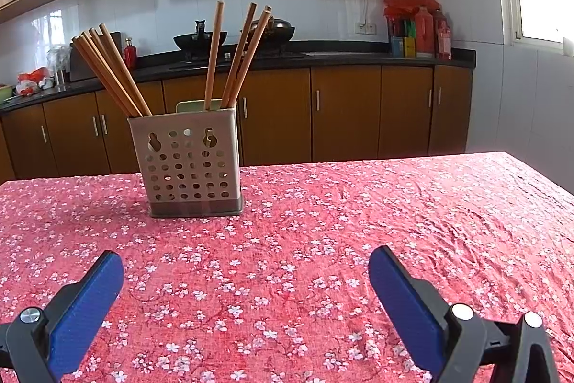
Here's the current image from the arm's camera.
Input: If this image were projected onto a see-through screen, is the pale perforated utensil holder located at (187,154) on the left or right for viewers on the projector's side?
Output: left
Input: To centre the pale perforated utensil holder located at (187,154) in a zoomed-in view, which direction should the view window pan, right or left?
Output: left
